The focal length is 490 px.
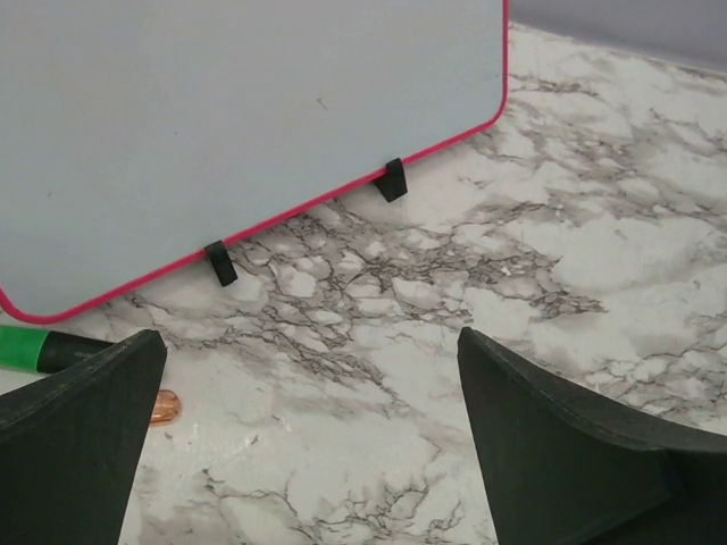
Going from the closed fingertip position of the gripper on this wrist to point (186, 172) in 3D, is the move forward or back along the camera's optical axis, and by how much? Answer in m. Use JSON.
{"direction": "forward", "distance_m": 0.159}

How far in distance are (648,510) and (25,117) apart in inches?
11.95

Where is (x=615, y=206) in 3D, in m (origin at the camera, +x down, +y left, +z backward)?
(-0.062, -0.235, -0.476)

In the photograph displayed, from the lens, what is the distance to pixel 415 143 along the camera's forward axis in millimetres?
402

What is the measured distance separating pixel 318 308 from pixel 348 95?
6.10 inches

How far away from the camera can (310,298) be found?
0.368m

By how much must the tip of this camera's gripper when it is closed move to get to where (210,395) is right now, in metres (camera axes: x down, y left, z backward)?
(0.062, 0.086, -0.175)

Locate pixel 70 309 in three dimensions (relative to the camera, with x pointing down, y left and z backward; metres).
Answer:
(0.023, 0.185, -0.298)

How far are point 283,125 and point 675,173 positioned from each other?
410 mm

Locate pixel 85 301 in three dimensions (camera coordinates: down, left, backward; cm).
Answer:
(1.8, 17.7, -30.1)

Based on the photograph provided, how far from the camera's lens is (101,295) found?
30.5 cm

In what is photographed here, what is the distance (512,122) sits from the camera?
0.493 metres

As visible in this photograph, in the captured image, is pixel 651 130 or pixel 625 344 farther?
pixel 651 130

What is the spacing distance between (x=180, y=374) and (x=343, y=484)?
13.1 cm

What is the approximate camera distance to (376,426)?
1.115 feet

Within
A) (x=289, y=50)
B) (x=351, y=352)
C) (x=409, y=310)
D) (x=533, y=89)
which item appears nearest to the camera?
(x=289, y=50)

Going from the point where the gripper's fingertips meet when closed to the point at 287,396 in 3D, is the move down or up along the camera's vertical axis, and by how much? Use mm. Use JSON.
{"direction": "down", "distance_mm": 65}

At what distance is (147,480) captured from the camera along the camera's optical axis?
29.4cm

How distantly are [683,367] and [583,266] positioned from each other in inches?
4.41

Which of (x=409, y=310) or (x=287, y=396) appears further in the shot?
(x=409, y=310)

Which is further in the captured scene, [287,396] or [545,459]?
[287,396]

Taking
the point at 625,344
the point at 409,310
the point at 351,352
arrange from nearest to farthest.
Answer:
the point at 351,352 → the point at 409,310 → the point at 625,344

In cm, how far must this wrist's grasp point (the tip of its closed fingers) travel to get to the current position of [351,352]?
21.3

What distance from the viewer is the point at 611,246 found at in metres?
0.453

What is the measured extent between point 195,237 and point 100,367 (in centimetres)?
23.1

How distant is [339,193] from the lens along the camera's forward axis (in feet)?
1.247

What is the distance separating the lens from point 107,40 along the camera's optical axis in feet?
0.839
